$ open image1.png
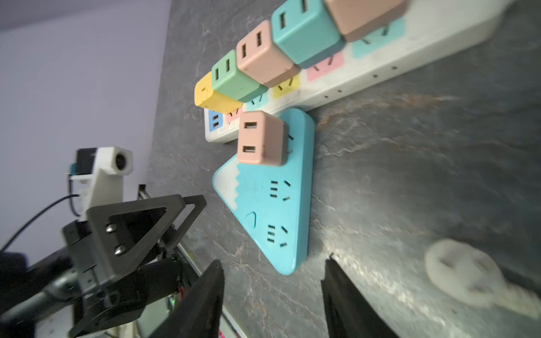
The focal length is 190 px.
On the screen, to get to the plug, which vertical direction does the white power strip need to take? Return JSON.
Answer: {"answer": "down"}
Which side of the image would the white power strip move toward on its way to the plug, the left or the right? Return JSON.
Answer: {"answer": "left"}
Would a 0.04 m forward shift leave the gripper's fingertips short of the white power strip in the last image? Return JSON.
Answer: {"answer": true}
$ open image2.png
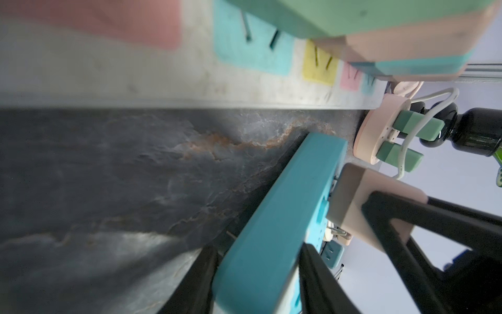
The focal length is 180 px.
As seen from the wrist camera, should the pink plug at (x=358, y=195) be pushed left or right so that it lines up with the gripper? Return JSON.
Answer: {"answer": "left"}
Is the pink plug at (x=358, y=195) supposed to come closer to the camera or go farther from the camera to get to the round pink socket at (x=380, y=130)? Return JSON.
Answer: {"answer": "farther"}
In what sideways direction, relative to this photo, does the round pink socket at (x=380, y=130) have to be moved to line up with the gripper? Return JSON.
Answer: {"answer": "left"}
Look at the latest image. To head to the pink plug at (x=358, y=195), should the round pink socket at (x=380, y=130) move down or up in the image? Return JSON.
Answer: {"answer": "down"}
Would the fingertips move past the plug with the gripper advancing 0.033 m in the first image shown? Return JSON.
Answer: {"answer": false}
